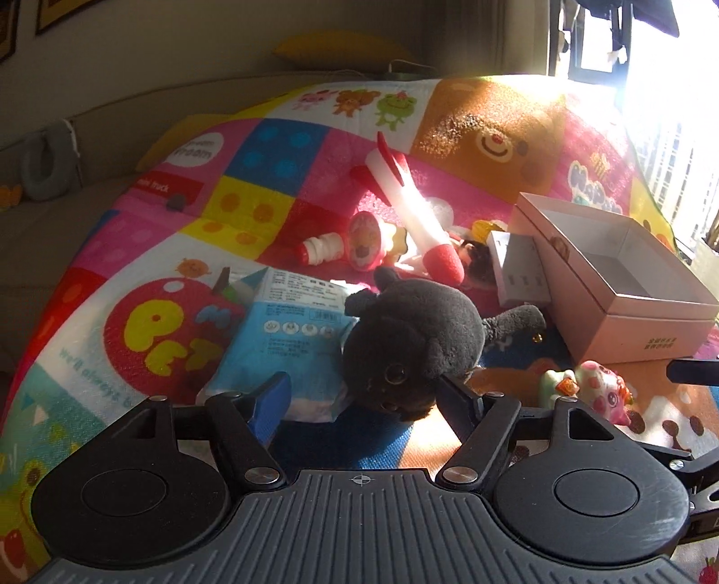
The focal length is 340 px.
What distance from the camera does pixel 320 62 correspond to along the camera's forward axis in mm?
780

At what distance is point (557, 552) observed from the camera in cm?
3.5

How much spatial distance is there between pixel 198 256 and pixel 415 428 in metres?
0.240

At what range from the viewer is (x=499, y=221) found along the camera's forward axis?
1.238 ft

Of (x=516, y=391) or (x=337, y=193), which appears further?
(x=337, y=193)

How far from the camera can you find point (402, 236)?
311mm

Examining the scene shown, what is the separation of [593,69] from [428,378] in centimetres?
320.4

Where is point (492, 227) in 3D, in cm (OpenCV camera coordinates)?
(14.5, -7.6, 34.4)

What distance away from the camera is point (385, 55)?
75.2 centimetres

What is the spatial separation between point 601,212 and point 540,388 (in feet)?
0.972

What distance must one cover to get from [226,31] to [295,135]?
35.90 inches

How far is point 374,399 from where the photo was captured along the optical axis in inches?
5.99

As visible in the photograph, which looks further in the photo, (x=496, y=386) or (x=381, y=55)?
(x=381, y=55)

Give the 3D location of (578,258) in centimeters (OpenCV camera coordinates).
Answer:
(17.6, -3.1, 22.9)

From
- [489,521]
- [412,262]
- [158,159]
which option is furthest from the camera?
[158,159]

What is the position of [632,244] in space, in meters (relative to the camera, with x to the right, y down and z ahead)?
(0.370, -0.071, 0.343)

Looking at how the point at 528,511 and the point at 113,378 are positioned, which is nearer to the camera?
the point at 528,511

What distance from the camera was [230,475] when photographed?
0.206ft

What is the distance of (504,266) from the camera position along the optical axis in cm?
28.3

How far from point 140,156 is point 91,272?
2.938 feet

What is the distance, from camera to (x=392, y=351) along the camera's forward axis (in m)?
0.145

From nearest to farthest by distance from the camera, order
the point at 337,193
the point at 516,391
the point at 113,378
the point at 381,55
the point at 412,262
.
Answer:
the point at 113,378
the point at 516,391
the point at 412,262
the point at 337,193
the point at 381,55

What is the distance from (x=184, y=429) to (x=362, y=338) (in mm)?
89
